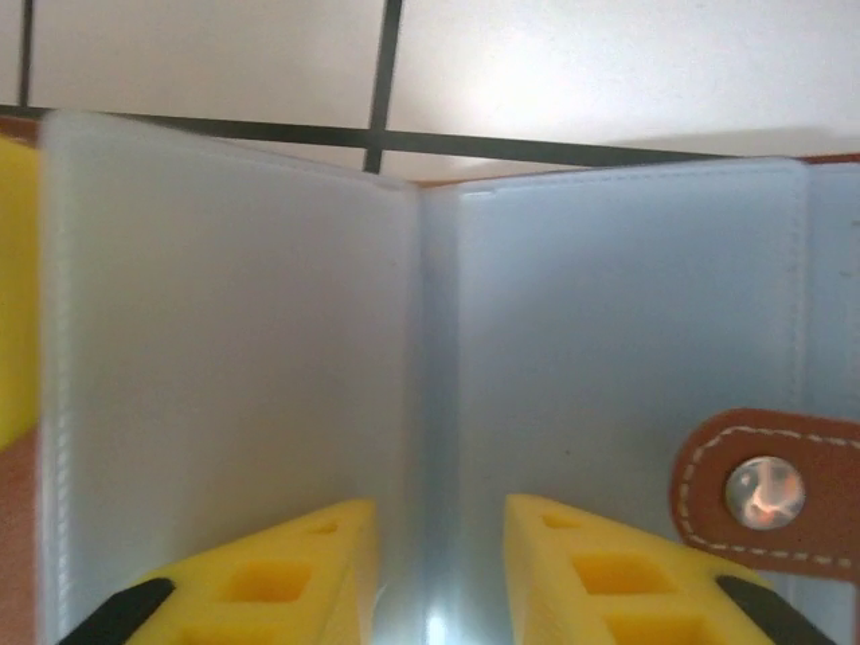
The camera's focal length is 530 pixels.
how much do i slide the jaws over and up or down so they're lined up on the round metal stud right: 1.9 inches, up: 0.6 inches
